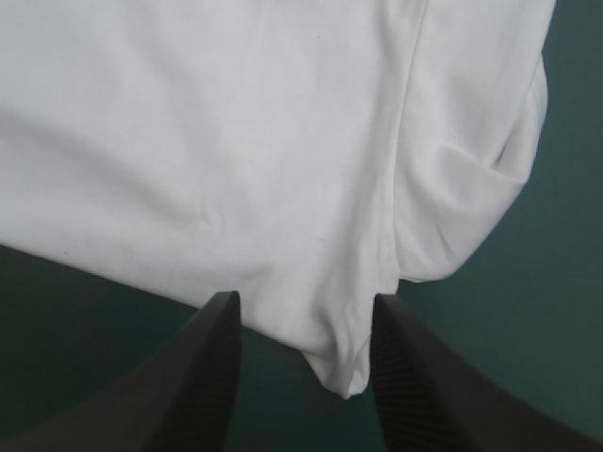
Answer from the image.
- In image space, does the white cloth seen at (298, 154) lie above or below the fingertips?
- above
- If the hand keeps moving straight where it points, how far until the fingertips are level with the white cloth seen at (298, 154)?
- 14.8 centimeters
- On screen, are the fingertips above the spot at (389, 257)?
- no
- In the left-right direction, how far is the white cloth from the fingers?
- left by 0.3 centimeters
